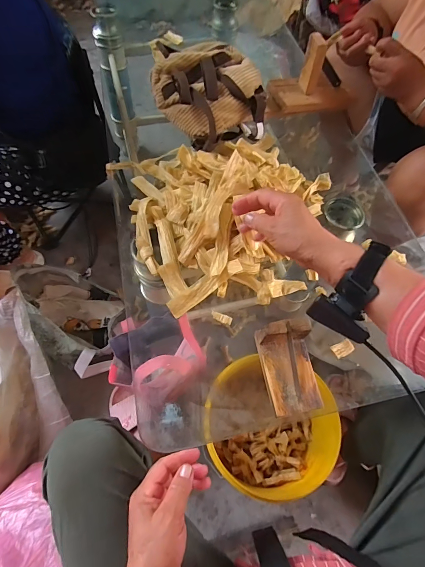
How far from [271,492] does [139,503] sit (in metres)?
0.34

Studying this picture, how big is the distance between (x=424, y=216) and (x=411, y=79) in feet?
0.87

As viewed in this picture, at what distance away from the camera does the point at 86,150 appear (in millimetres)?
820

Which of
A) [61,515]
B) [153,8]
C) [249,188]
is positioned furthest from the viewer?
[153,8]

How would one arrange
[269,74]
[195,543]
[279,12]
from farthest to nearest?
[279,12], [269,74], [195,543]

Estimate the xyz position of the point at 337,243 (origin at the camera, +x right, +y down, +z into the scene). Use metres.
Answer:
(0.133, -0.042, 0.342)

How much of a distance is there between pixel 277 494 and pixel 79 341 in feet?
1.64

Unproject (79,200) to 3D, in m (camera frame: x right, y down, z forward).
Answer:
(-0.370, -0.231, 0.892)

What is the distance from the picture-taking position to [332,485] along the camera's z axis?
76.5 cm

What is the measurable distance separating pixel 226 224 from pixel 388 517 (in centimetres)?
44.9

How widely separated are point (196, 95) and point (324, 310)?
1.425 ft

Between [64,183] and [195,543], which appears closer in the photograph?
[195,543]

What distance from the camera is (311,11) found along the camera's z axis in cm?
116.0

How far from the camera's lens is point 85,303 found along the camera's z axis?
784 mm

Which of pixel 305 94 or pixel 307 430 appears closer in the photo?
pixel 305 94

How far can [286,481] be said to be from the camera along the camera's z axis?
2.070 feet

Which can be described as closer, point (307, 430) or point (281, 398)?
point (281, 398)

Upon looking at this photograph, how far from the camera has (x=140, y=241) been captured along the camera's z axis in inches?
18.95

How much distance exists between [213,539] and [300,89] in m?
0.98

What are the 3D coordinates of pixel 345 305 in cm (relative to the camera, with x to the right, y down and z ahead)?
(14.7, 2.5, 35.6)

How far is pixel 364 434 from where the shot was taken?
59.9 centimetres

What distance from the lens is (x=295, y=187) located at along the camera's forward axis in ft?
1.83

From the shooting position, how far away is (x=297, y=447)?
701mm
